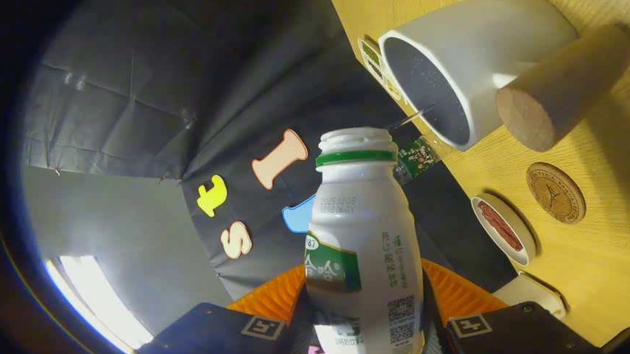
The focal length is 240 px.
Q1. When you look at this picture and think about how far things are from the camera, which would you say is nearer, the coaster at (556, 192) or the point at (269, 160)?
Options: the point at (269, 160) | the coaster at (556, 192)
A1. the coaster at (556, 192)

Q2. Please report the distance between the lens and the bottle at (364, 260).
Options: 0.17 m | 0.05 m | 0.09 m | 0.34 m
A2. 0.09 m

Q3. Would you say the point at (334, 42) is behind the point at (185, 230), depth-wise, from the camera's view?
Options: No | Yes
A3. No

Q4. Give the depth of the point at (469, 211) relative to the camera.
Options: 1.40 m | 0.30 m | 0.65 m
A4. 0.65 m

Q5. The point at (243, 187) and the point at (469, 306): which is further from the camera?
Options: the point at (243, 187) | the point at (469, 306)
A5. the point at (243, 187)

